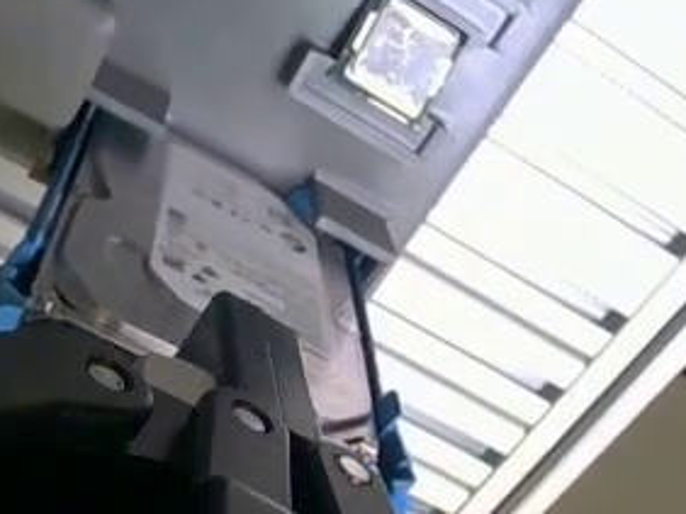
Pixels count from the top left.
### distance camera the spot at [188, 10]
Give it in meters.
around 0.335 m

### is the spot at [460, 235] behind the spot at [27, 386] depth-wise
yes

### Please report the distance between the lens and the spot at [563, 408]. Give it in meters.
around 0.430 m

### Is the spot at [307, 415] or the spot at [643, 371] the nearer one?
the spot at [307, 415]

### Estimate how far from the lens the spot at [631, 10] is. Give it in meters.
around 0.363 m

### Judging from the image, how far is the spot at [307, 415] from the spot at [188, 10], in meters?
around 0.229 m

